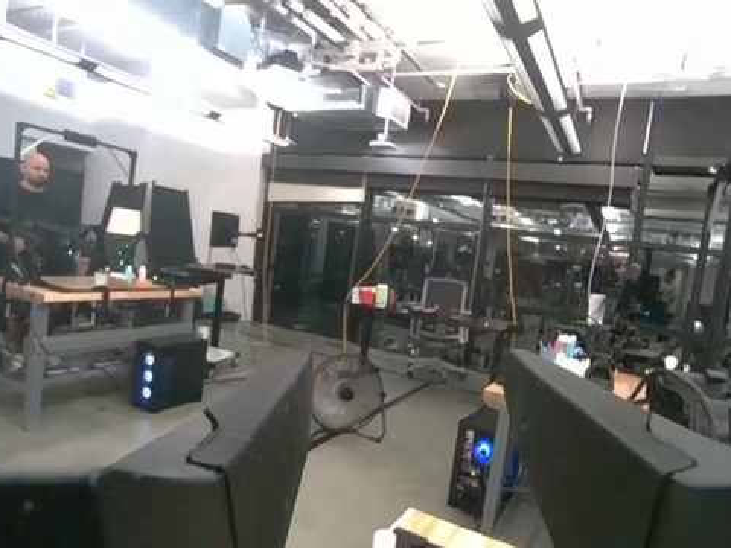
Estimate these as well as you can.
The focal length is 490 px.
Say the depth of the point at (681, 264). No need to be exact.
4.1 metres
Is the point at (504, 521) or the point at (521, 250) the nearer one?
The point at (504, 521)
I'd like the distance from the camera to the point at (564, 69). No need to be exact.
2.6 metres
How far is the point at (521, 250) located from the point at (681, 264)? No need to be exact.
1.4 metres
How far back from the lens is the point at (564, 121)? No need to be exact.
3.2 metres
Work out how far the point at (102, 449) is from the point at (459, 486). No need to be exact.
2.0 metres
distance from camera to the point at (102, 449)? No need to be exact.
2.8 metres
